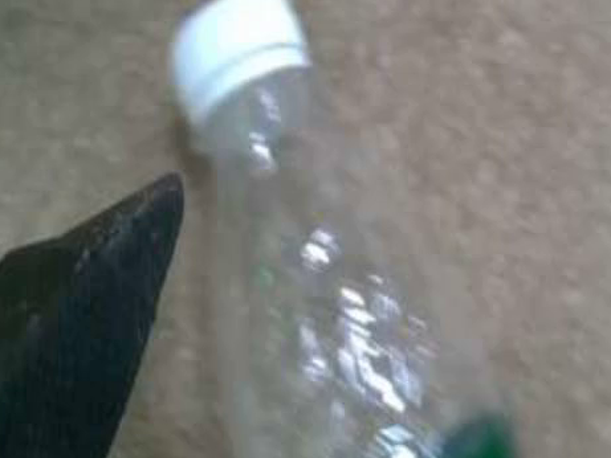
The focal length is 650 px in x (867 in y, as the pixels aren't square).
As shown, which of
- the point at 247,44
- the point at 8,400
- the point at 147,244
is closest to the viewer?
the point at 8,400

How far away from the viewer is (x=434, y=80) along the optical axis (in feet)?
0.70

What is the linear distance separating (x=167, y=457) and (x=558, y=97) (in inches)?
6.16

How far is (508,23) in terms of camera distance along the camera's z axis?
220 millimetres

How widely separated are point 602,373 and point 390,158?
92mm

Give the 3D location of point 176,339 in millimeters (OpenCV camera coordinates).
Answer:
(-36, 24, 195)

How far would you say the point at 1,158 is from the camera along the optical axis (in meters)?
0.20

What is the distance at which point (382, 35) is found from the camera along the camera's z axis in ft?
0.70

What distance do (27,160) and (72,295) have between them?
119 millimetres

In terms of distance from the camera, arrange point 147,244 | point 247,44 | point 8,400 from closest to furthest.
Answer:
1. point 8,400
2. point 147,244
3. point 247,44

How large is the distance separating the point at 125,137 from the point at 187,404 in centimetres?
6.2

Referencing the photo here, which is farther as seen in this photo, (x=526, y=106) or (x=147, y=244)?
(x=526, y=106)

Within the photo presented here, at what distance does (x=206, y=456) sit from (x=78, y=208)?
65 mm

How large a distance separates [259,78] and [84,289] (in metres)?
0.08

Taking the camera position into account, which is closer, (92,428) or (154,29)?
(92,428)

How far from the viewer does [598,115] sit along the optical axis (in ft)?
0.72

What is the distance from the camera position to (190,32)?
0.552 feet

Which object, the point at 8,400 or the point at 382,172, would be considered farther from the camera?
the point at 382,172

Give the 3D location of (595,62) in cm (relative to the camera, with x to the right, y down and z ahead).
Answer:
(10.8, -4.6, 22.3)

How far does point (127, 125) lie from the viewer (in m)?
0.20

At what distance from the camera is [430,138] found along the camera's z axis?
212 mm

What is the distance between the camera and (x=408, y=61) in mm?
214

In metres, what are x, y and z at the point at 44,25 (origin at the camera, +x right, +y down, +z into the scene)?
(-0.076, -0.046, 0.202)
